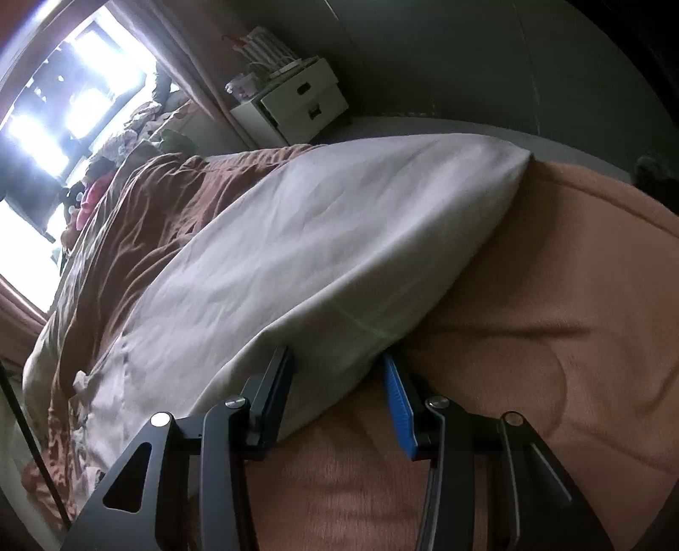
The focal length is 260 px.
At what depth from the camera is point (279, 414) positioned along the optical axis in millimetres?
84

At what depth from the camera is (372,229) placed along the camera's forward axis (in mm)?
130

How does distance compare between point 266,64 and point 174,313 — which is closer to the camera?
point 174,313

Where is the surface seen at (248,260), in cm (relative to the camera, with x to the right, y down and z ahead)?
(-5.8, -1.7, 16.7)

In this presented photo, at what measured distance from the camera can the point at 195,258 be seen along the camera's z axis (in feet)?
0.682

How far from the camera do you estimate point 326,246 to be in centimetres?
13.9

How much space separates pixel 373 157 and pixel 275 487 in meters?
0.201

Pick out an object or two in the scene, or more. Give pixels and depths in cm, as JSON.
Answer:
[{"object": "cream garment", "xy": [297, 263], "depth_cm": 14.2}]

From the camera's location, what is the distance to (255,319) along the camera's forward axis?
0.135m

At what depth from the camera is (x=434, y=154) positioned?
140mm

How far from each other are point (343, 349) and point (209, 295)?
0.110 m

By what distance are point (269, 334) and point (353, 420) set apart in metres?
0.053

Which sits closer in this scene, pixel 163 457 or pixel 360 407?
pixel 163 457

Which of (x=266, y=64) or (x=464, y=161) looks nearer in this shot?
(x=464, y=161)

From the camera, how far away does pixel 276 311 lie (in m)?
0.131

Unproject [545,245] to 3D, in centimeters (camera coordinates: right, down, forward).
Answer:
(10.7, -2.1, 10.4)

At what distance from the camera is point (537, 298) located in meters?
0.096

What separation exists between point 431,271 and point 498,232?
53 millimetres
